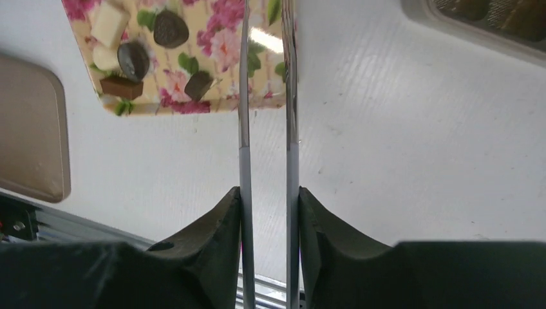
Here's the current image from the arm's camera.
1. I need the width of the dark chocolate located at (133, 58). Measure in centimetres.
2.7 cm
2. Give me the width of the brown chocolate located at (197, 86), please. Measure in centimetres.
1.9 cm
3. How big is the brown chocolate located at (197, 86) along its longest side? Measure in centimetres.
2.9 cm
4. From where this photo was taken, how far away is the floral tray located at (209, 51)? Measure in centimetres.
26.5 cm
